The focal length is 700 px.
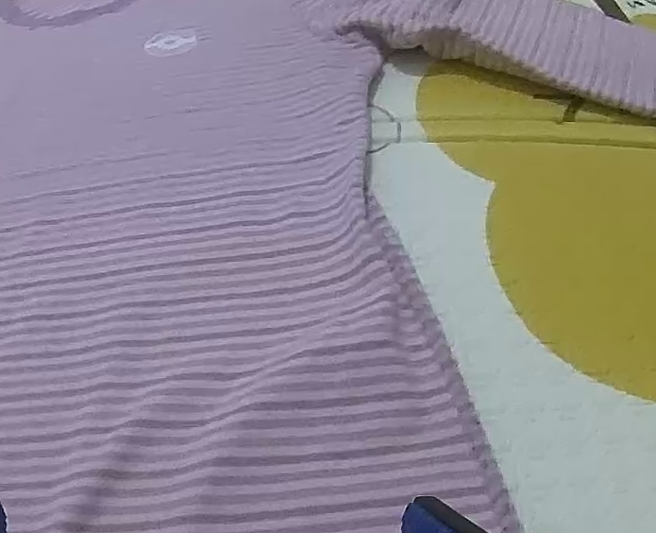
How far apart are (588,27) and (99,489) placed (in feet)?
1.549

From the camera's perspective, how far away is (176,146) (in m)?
0.408

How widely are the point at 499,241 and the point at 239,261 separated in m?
0.136

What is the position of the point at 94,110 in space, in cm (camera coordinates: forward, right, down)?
(44.4, -15.2, -10.7)

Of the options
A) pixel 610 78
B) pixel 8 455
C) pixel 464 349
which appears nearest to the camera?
pixel 8 455

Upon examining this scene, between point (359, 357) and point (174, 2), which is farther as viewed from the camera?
point (174, 2)

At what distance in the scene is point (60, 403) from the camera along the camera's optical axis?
0.940 feet

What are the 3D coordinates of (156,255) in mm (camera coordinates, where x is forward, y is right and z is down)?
(346, -86, -6)

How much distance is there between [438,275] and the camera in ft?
1.137

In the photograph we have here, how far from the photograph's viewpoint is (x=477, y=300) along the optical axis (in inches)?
13.25

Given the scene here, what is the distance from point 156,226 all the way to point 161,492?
15.3 cm

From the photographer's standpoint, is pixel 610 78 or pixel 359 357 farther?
pixel 610 78

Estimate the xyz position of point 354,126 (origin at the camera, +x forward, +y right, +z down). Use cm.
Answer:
(41.1, 1.7, -8.3)

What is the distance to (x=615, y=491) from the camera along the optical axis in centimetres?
26.9

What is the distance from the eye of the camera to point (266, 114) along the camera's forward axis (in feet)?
1.390

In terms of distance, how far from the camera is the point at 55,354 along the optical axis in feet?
1.003

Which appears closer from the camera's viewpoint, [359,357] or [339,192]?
[359,357]

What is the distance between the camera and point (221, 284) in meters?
0.331

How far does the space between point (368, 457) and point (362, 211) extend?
0.136 meters

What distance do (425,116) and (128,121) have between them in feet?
0.613

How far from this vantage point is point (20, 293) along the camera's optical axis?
33.3cm

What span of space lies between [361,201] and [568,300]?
0.118 meters

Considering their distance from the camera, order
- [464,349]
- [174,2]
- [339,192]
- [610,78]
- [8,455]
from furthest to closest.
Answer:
[174,2]
[610,78]
[339,192]
[464,349]
[8,455]
